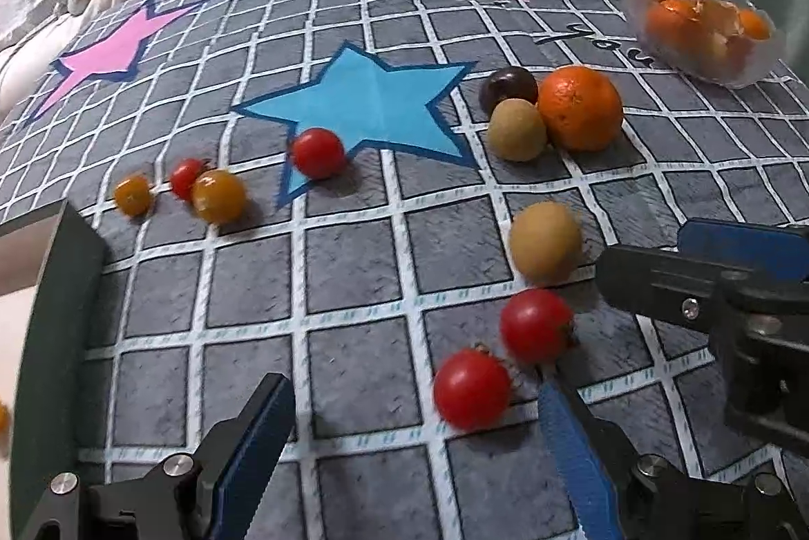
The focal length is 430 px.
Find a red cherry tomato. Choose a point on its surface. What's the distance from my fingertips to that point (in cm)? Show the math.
Where the fingertips would meet: at (415, 379), depth ≈ 13.1 cm
Red cherry tomato: at (471, 383), depth ≈ 11.0 cm
Ahead = object depth - fingertip depth = 11.0 - 13.1 = -2.1 cm
Right of the fingertips ≈ 1.5 cm
Down from the fingertips ≈ -0.4 cm
Total distance = sqrt(ahead^2 + right^2 + down^2) = sqrt((-2.1)^2 + 1.5^2 + (-0.4)^2) = 2.6 cm
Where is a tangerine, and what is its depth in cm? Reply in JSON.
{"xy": [578, 99], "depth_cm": 15.7}
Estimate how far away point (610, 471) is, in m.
0.072
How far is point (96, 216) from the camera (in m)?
0.178
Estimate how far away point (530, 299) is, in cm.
12.0
